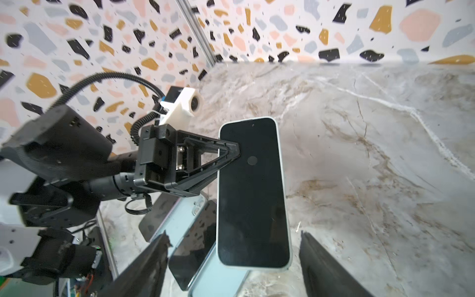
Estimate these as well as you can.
In the pointing direction, the distance still to close between the jaws and the phone at x=253, y=192 is 7.7 cm.
To line up with the phone at x=253, y=192, the gripper must shift right.
